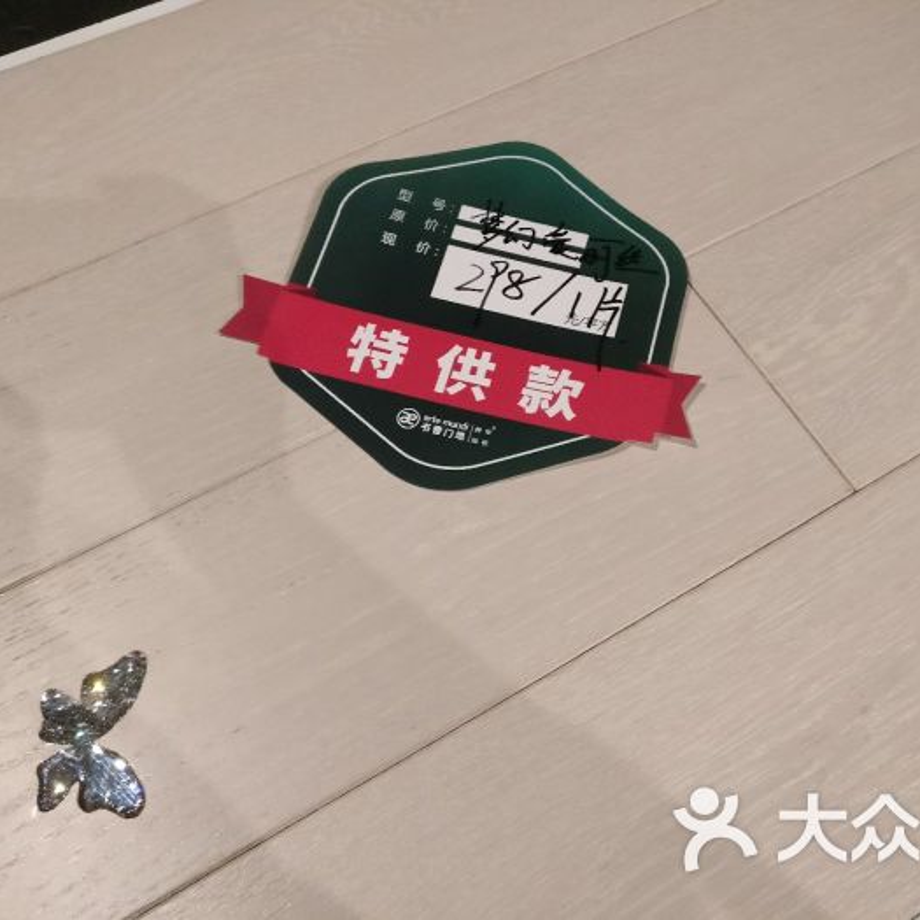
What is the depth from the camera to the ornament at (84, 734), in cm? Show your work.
Edge pixels: (131, 651), (128, 819)
Physical size parallel to the image plane ≈ 8.3 cm
Apparent size = √((131 − 128)² + (819 − 651)²) = 168 px
Focal length ≈ 990 px
Depth = focal length × physical size ÷ apparent size = 990 × 8.3 ÷ 168 = 48.9 cm
